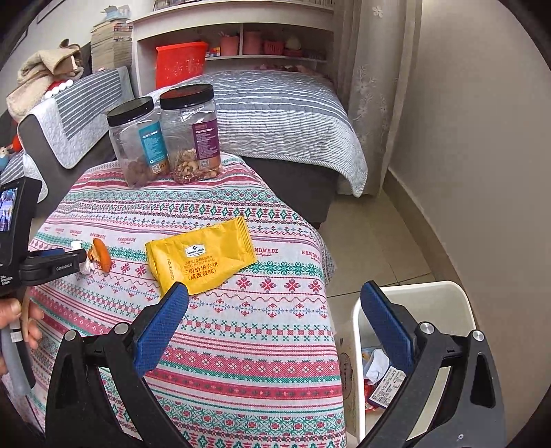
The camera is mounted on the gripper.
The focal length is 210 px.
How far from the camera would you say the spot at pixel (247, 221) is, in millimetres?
roughly 311 millimetres

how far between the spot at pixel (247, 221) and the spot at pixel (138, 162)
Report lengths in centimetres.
roughly 23.5 centimetres

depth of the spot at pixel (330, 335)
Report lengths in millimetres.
roughly 208 millimetres

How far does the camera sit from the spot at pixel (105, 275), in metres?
roughly 0.226 metres

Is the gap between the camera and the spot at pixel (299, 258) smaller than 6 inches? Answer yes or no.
no

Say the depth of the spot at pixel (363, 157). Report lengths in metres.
roughly 0.466 metres

